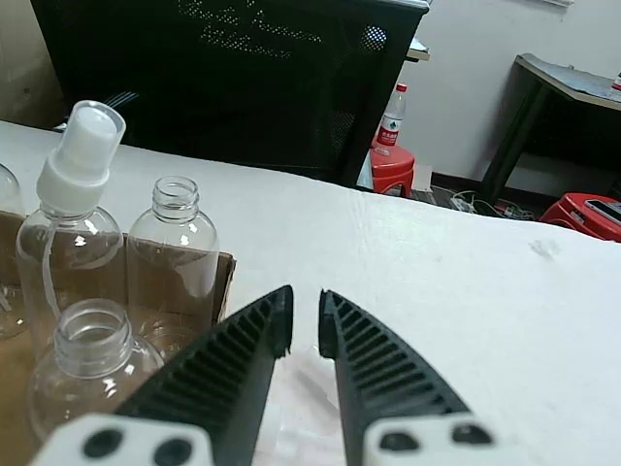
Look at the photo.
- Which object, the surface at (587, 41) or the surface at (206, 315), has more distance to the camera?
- the surface at (587, 41)
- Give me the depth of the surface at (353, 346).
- 0.11 m
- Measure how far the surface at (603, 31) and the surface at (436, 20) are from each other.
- 0.75 m
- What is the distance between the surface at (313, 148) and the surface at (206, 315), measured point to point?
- 0.48 m
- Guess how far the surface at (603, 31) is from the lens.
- 1.97 m
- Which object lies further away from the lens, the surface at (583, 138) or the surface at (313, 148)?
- the surface at (583, 138)
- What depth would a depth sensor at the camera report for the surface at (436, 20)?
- 2.00 m
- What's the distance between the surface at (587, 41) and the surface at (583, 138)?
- 0.43 m
